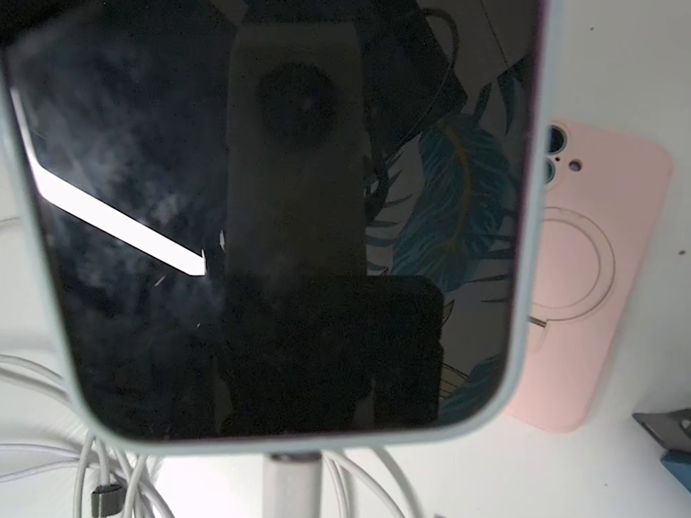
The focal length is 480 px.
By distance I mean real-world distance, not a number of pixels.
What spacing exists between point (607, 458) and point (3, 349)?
368 mm

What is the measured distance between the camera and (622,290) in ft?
0.859

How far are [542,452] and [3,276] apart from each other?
14.04 inches

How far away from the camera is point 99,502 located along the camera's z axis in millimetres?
251

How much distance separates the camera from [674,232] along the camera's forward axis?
0.275m

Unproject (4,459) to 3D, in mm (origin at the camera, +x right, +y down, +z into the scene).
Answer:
(-222, 121, 276)

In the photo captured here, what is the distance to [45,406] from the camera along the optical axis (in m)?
0.283

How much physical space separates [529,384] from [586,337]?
35 mm

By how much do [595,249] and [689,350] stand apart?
2.49 inches

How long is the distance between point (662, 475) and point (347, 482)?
0.150 metres

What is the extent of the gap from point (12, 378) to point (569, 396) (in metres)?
0.335

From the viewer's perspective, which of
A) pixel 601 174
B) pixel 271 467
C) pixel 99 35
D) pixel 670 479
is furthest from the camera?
pixel 601 174

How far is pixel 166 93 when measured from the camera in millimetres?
55

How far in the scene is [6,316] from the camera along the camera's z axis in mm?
304

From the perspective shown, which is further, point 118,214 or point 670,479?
point 670,479

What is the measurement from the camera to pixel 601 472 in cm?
24.5

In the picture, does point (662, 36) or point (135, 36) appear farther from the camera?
point (662, 36)

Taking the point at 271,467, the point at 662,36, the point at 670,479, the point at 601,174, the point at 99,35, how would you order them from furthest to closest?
the point at 662,36 > the point at 601,174 > the point at 670,479 > the point at 271,467 > the point at 99,35

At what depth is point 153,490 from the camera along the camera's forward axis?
262mm

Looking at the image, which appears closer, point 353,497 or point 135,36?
point 135,36

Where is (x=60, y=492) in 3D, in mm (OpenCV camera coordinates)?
(-177, 135, 267)

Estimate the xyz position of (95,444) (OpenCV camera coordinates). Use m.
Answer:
(-0.153, 0.105, 0.267)

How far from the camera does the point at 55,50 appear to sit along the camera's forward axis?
5.2 centimetres
